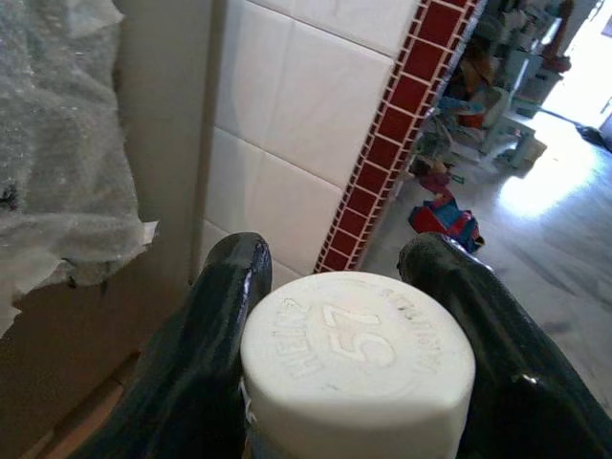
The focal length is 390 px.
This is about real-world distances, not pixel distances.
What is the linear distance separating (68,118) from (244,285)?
331mm

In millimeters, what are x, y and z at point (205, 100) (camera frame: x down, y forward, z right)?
(-213, 651, -170)

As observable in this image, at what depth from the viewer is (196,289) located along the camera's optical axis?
69mm

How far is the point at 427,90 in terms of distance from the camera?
0.532m

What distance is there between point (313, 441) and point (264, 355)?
14 mm

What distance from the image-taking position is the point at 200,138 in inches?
26.97

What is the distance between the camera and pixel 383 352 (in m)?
0.061

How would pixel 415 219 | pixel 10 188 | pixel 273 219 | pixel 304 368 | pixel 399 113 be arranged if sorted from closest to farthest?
pixel 304 368 → pixel 10 188 → pixel 399 113 → pixel 273 219 → pixel 415 219

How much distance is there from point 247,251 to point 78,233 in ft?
1.150

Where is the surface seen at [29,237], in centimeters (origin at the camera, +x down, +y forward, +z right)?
(1.0, 30.2, -21.9)

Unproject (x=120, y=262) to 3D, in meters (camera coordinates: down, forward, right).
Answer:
(0.045, 0.460, -0.223)

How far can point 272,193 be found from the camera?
743mm

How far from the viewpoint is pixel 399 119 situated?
0.567 metres

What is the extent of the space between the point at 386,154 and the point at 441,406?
0.572m

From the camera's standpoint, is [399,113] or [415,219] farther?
[415,219]

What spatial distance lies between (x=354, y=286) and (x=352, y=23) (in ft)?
1.836

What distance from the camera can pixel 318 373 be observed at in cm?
5.8

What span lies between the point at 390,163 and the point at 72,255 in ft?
1.477

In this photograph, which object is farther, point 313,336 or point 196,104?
point 196,104

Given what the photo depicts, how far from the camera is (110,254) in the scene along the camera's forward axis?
1.419ft

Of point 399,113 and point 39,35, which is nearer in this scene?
point 39,35

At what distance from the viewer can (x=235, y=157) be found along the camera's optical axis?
74.0 cm

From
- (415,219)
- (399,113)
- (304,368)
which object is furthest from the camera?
(415,219)
